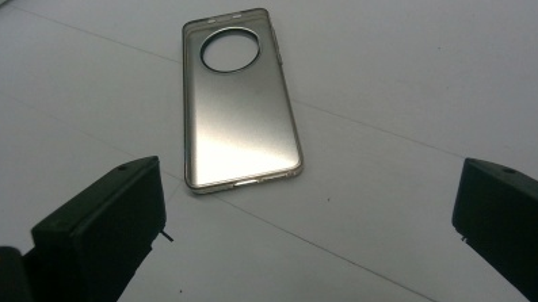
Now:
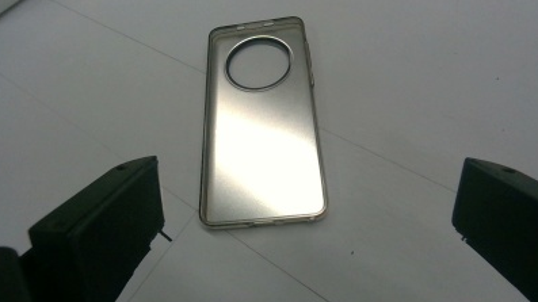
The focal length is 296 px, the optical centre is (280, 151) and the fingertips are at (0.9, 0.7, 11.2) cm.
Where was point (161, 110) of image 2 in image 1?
[142, 97]
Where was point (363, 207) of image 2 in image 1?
[335, 161]
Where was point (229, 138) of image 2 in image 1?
[208, 115]
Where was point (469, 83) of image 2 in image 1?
[416, 53]
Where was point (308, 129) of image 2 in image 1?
[280, 101]
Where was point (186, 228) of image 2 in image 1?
[173, 196]
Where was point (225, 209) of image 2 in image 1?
[209, 173]
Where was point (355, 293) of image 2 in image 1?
[335, 232]
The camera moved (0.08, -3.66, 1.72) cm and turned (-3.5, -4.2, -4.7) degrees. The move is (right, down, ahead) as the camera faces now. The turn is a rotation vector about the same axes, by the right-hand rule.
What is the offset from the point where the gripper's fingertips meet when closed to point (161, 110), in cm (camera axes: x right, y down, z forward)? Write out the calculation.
Same point in image 1: (142, 97)
Lens distortion: small
Corrected for the turn = (142, 97) rotated by (3.5, 4.2, 4.7) degrees = (171, 70)
Parallax in y = 70 - 110 = -40 px
Pixels from centre = 70 - 151 = -81 px
Depth = (focal length · move down - pixels from centre · move ahead) / parallax = (296 · (-3.66) - (-81) · 1.72) / (-40) = (-1083.36 - (-139.32)) / (-40) = -944.04 / (-40) = 23.6 cm
Right of the camera = (x - centre x) · depth / focal length = (161 - 280) · 23.6 / 296 = -9.5 cm
Down from the camera = (y - centre y) · depth / focal length = (110 - 151) · 23.6 / 296 = -3.3 cm
Offset = (right, down, depth) - fingertips = (-9.5, -3.3, 23.6) - (0.9, 0.7, 11.2) = (-10.4, -4.0, 12.4) cm
Is that point where the fingertips would close? no
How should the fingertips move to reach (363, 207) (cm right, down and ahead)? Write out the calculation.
Same point in image 1: (335, 161)
Lens distortion: small
Corrected for the turn = (335, 161) rotated by (3.5, 4.2, 4.7) degrees = (357, 148)
Parallax in y = 148 - 207 = -59 px
Pixels from centre = 148 - 151 = -3 px
Depth = (focal length · move down - pixels from centre · move ahead) / parallax = (296 · (-3.66) - (-3) · 1.72) / (-59) = (-1083.36 - (-5.16)) / (-59) = -1078.2 / (-59) = 18.3 cm
Right of the camera = (x - centre x) · depth / focal length = (363 - 280) · 18.3 / 296 = 5.1 cm
Down from the camera = (y - centre y) · depth / focal length = (207 - 151) · 18.3 / 296 = 3.5 cm
Offset = (right, down, depth) - fingertips = (5.1, 3.5, 18.3) - (0.9, 0.7, 11.2) = (4.2, 2.8, 7.1) cm
Is that point where the fingertips would close? no
